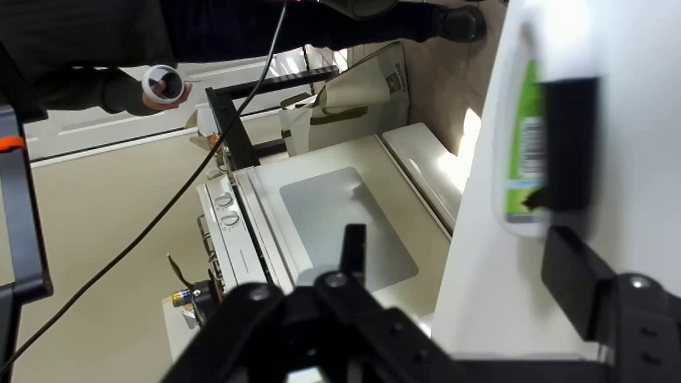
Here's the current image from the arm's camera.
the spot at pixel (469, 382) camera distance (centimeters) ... 7.6
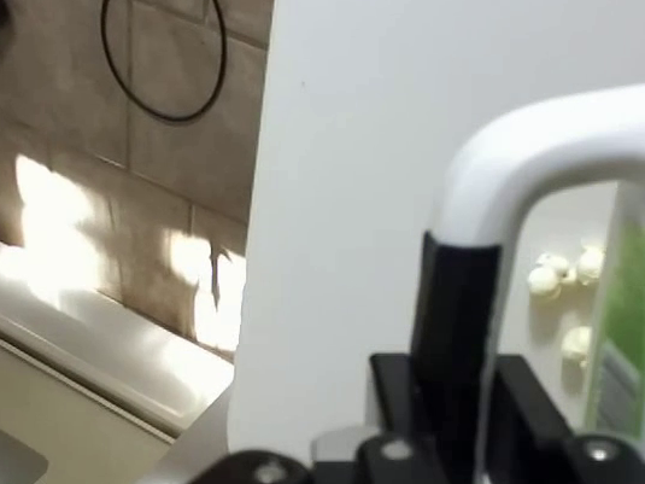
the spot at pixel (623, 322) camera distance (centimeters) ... 16.0
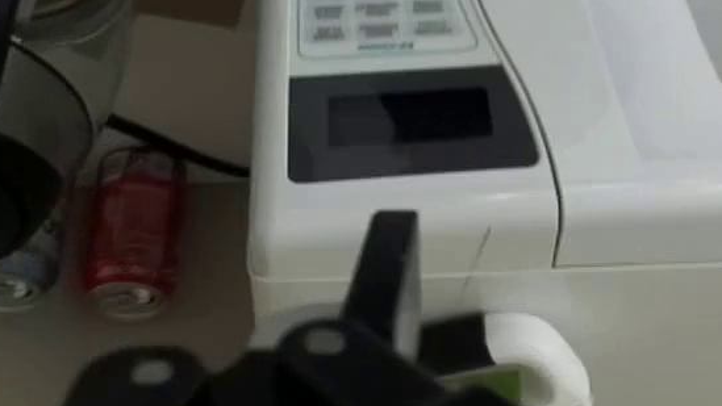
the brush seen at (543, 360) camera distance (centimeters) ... 35.6
